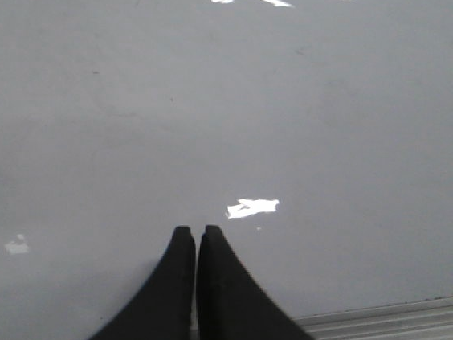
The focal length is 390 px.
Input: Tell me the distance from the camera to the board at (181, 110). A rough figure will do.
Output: 6 inches
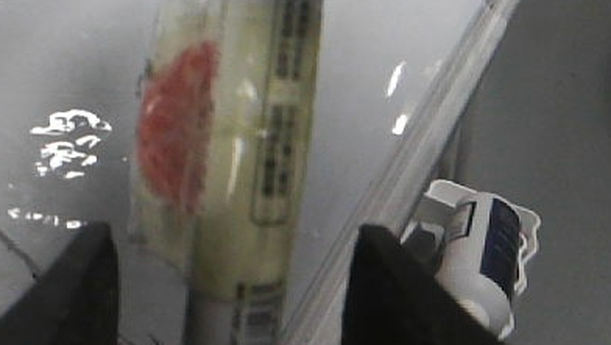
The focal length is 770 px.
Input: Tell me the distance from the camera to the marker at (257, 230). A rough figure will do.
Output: 4 inches
